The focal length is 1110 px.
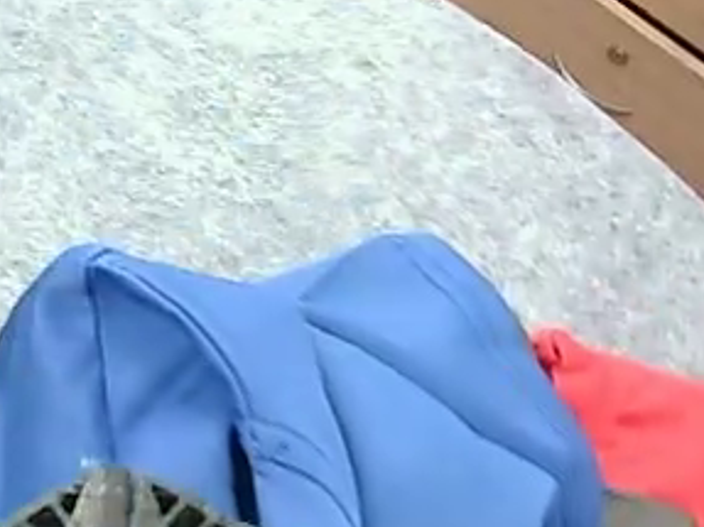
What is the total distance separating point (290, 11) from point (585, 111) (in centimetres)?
12.0

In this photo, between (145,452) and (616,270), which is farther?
(616,270)

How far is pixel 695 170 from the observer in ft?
4.616

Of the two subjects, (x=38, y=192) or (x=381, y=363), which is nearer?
(x=381, y=363)

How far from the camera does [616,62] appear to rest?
1370 mm

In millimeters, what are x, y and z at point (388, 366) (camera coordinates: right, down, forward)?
(9, 25, 274)

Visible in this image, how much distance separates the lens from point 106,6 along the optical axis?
1.344 feet

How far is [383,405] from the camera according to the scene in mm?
265

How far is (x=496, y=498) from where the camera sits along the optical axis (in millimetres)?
265

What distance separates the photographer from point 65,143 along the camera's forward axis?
379mm

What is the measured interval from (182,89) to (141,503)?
0.301 m

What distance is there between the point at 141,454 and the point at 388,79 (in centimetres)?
22.4

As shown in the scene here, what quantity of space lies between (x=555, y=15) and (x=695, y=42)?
16.0cm

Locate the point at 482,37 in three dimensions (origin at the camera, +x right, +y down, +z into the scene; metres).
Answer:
(0.050, -0.088, 0.456)

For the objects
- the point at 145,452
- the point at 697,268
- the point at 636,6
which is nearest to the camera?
the point at 145,452

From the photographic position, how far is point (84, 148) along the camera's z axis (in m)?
0.380

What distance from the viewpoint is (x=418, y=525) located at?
25.5 centimetres
